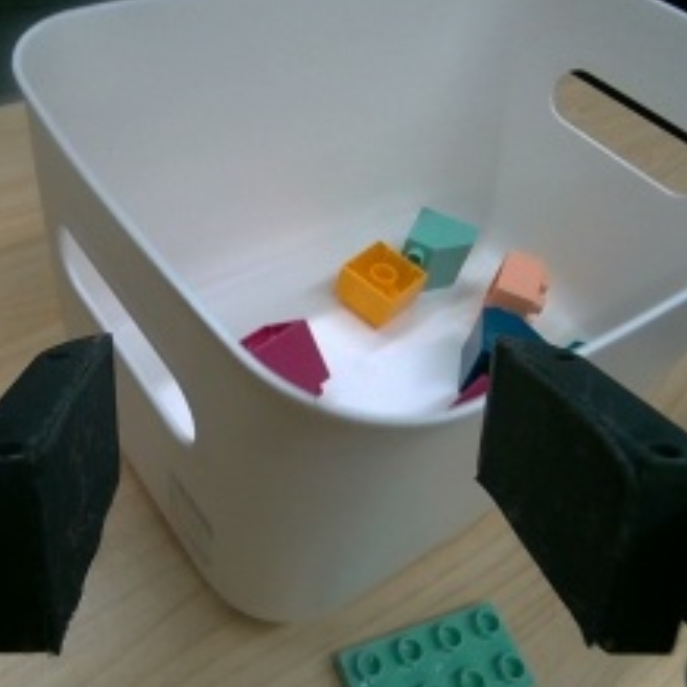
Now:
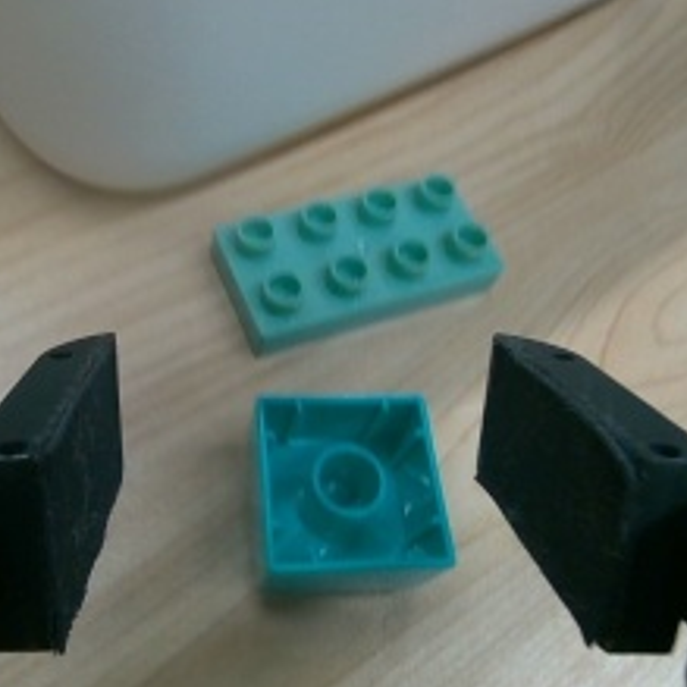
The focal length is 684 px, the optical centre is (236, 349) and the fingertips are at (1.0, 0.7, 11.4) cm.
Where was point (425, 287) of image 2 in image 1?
out of view
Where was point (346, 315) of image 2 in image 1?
out of view
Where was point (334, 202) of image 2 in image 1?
[421, 629]
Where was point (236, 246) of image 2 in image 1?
[355, 669]
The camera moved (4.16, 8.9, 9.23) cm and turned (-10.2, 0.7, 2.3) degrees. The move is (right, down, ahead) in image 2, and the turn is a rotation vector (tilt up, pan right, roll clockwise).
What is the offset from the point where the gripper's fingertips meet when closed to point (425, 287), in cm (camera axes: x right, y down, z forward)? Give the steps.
Same point in image 1: out of view, so can't triangulate
Depth by eye ≈ 15.8 cm
Right of the camera = (x − centre x) × depth / focal length = (425 − 236) × 15.8 / 684 = 4.4 cm
Down from the camera = (y − centre y) × depth / focal length = (287 − 349) × 15.8 / 684 = -1.4 cm
From the fingertips = (right, down, depth) − fingertips = (4.4, -1.4, 15.8) − (1.0, 0.7, 11.4) = (3.4, -2.1, 4.4) cm
Would the fingertips close on that exact spot? no
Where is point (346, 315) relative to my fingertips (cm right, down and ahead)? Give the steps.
Same point in image 1: out of view, so can't triangulate
Depth by eye ≈ 15.2 cm
Right of the camera = (x − centre x) × depth / focal length = (346 − 236) × 15.2 / 684 = 2.4 cm
Down from the camera = (y − centre y) × depth / focal length = (315 − 349) × 15.2 / 684 = -0.8 cm
From the fingertips = (right, down, depth) − fingertips = (2.4, -0.8, 15.2) − (1.0, 0.7, 11.4) = (1.4, -1.5, 3.8) cm
Would the fingertips close on that exact spot? no
